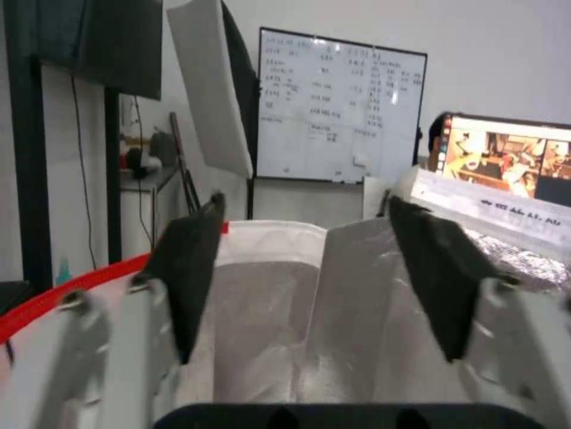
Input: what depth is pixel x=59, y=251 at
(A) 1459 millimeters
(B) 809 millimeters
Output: B
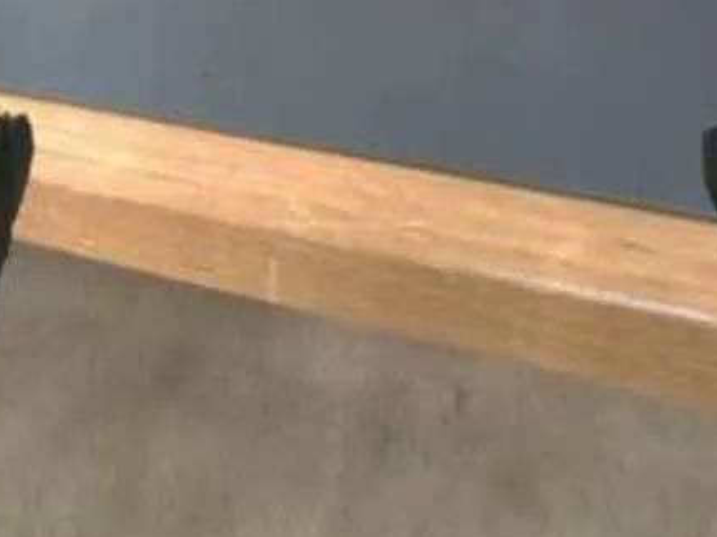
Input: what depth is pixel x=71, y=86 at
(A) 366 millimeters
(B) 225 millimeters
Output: B
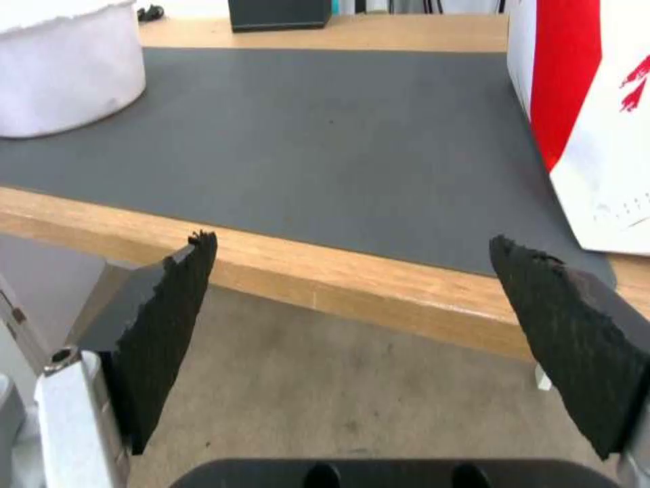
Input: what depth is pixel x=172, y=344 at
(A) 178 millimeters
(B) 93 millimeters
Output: B
